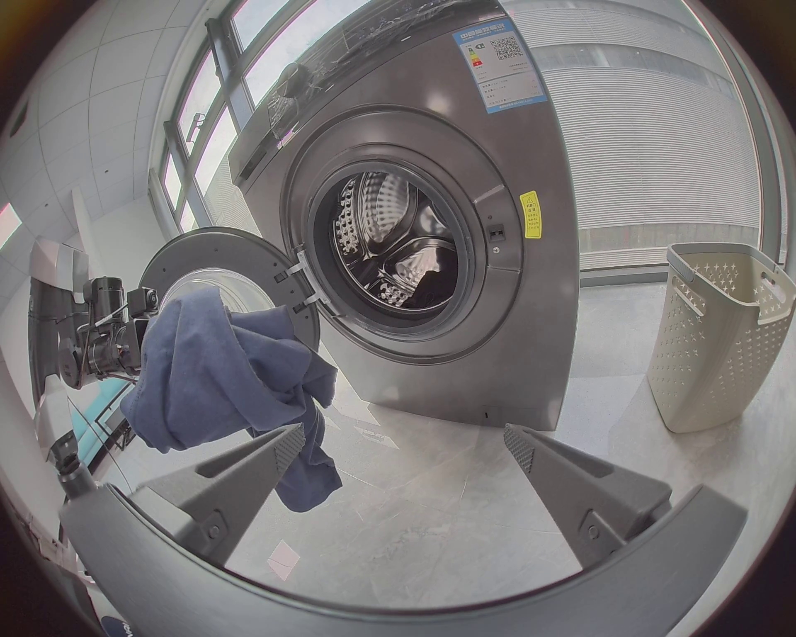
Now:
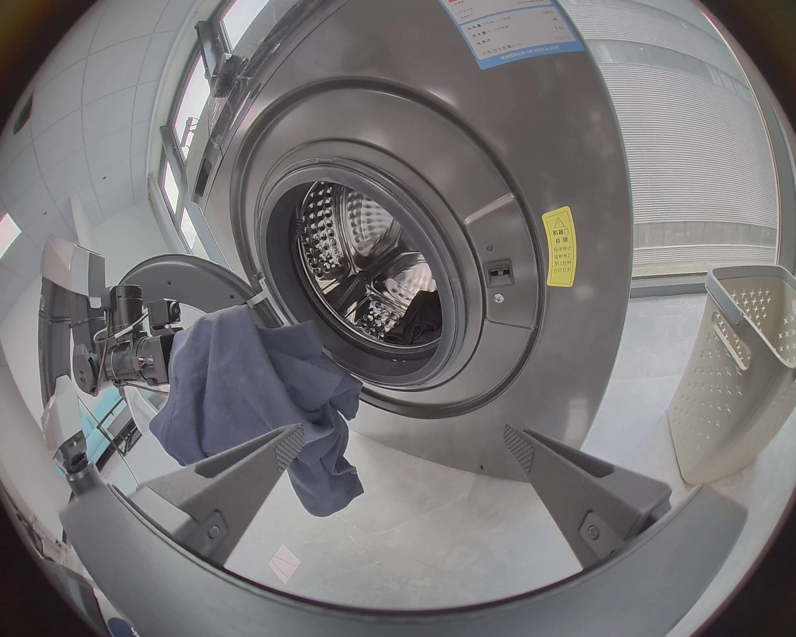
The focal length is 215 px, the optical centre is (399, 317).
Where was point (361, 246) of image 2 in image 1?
[375, 235]
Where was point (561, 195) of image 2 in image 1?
[532, 185]
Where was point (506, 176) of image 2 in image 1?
[499, 175]
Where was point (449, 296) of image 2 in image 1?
[463, 249]
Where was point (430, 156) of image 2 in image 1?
[455, 162]
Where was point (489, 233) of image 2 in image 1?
[489, 208]
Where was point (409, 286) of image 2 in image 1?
[416, 270]
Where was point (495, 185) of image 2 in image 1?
[493, 179]
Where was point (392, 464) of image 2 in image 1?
[403, 426]
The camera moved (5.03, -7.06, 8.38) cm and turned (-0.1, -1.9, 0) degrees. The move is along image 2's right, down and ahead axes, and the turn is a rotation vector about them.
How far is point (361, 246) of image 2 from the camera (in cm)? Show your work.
Same point in image 1: (375, 235)
Lens distortion: small
Without the rotation = (375, 235) rotated by (0.1, 1.9, 0) degrees = (382, 235)
Parallax in x = 382 - 361 = 21 px
Pixels from centre = 382 - 399 = -17 px
Depth = (focal length · move right - pixels from centre · move ahead) / parallax = (215 · 5.03 - (-17) · 8.38) / 21 = (1081.45 - (-142.46)) / 21 = 1223.91 / 21 = 58.3 cm
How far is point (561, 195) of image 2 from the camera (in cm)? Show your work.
Same point in image 1: (532, 185)
Lens distortion: too large to triangulate
Depth ≈ 9.9 cm
